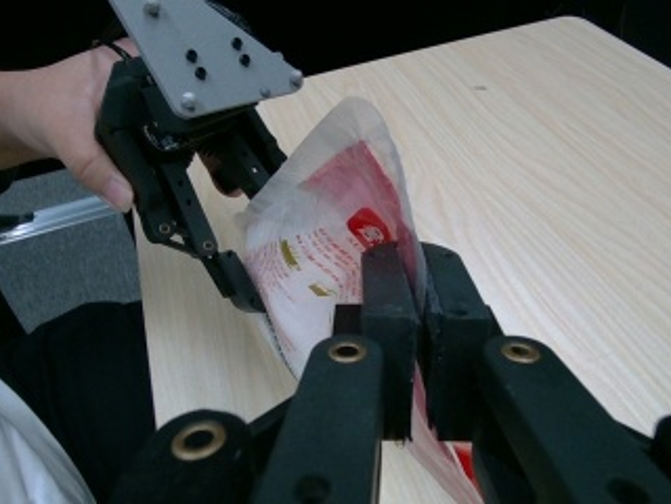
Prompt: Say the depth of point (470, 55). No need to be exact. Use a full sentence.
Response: The z-distance from the camera to point (470, 55) is 54 centimetres.

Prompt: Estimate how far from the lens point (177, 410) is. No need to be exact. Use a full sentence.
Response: From where the picture was taken, point (177, 410) is about 29 centimetres away.

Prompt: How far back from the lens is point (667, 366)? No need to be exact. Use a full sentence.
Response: The distance from the camera to point (667, 366) is 28 centimetres.

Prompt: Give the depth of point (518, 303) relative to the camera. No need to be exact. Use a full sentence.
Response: Looking through the camera, point (518, 303) is about 32 centimetres away.

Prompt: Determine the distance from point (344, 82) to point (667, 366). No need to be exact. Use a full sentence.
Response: The distance separating point (344, 82) and point (667, 366) is roughly 42 centimetres.

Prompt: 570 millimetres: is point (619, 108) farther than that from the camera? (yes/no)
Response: no

